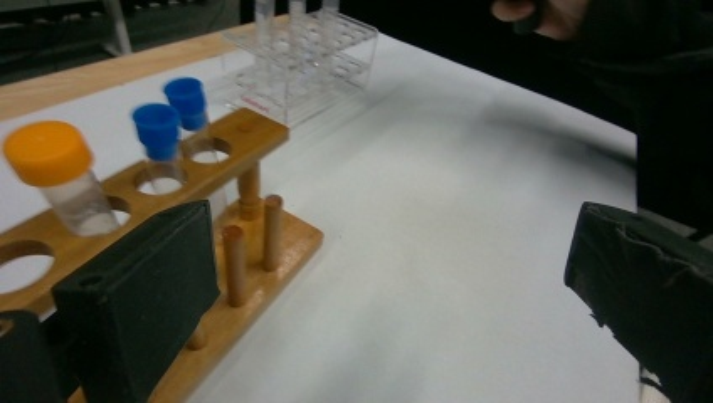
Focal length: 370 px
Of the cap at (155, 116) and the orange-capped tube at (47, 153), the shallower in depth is the orange-capped tube.
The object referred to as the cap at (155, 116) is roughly 0.9 inches long.
